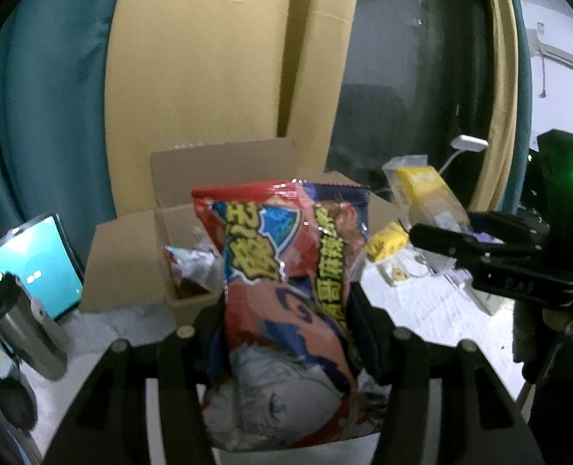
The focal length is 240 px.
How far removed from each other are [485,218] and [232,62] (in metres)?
0.396

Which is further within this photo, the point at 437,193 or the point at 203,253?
the point at 203,253

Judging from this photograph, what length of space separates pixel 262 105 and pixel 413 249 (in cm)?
48.1

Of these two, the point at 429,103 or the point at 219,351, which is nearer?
the point at 219,351

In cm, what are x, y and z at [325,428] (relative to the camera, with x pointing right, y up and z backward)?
(1.4, -7.2, -6.4)

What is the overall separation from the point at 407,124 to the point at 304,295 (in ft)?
2.864

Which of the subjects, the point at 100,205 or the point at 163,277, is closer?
the point at 163,277

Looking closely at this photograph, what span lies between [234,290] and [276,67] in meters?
0.406

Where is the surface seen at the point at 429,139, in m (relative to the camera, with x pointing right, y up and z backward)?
(0.607, 0.392, -0.816)

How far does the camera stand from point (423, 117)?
0.733m

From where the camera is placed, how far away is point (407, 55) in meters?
0.541

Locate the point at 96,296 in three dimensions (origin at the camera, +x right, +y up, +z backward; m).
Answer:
(-0.214, -0.073, -0.195)

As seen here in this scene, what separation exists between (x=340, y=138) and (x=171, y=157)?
53.5cm

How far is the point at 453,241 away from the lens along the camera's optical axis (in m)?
0.132

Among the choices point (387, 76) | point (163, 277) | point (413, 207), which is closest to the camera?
point (413, 207)

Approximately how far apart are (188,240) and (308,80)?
0.371 metres

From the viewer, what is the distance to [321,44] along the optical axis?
0.306 metres

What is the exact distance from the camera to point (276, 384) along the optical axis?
6.9 cm

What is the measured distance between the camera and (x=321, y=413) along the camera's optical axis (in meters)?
0.067

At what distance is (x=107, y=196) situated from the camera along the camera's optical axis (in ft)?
1.157

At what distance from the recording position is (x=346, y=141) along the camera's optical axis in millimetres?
705

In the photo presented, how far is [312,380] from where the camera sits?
7.2cm

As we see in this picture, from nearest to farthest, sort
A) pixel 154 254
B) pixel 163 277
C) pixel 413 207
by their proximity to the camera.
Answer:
pixel 413 207 → pixel 163 277 → pixel 154 254
